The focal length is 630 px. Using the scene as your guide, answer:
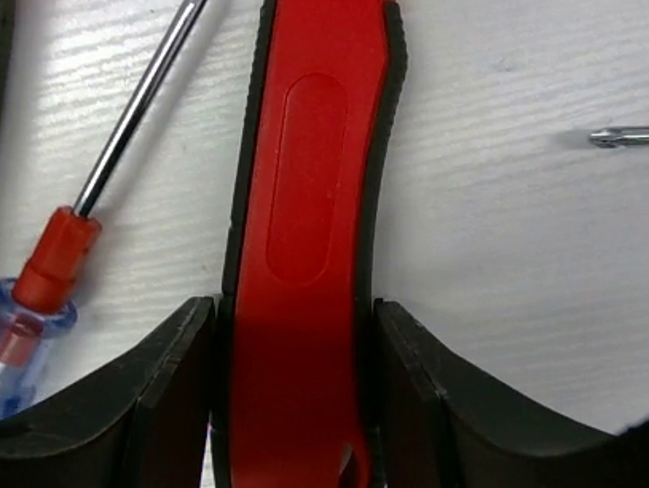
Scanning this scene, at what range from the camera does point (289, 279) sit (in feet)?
0.425

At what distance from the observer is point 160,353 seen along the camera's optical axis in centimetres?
10.6

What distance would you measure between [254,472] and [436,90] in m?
0.093

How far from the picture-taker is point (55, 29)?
14.1 centimetres

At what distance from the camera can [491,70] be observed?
14.4 centimetres

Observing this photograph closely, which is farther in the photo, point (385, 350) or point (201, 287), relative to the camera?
point (201, 287)

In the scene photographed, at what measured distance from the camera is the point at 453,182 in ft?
0.485

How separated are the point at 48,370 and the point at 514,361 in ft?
0.377

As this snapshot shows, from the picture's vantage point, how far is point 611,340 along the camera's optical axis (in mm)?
154

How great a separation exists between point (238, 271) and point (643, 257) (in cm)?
9.5

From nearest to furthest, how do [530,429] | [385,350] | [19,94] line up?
[530,429]
[385,350]
[19,94]

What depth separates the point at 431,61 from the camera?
0.143m

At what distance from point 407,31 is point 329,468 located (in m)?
0.097

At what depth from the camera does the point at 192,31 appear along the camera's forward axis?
142 millimetres

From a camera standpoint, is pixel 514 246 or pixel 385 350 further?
pixel 514 246

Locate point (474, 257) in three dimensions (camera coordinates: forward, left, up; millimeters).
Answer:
(151, -35, -3)

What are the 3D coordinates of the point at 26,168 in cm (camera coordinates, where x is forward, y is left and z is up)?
(14.6, 7.2, 1.8)
